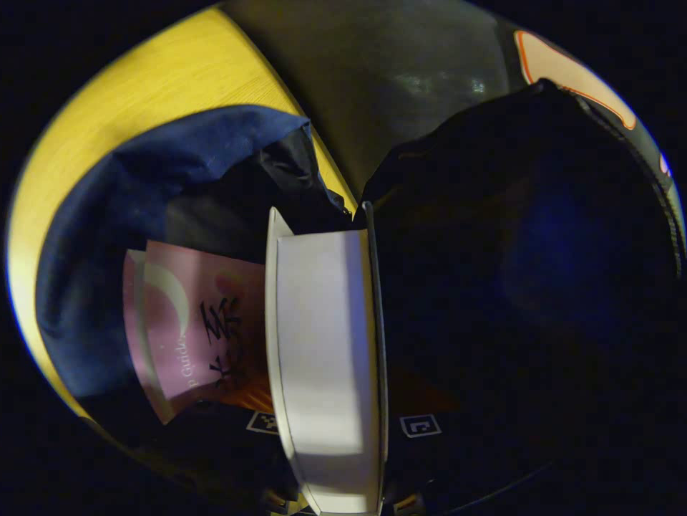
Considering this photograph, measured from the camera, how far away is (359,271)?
63mm

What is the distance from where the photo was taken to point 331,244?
0.066 m

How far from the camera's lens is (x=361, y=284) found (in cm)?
6.2

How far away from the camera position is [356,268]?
0.063m

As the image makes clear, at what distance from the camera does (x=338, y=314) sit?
6.1cm

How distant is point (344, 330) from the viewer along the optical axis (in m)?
0.059

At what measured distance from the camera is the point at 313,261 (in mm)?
65

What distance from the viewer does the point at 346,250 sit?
0.213ft

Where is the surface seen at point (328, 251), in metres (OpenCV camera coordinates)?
(-0.004, -0.002, 0.065)

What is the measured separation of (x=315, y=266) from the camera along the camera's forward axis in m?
0.064

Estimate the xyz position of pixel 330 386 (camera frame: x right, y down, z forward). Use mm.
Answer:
(-4, 41, 55)

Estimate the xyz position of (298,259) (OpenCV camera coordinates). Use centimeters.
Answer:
(-1.3, 0.1, 6.5)
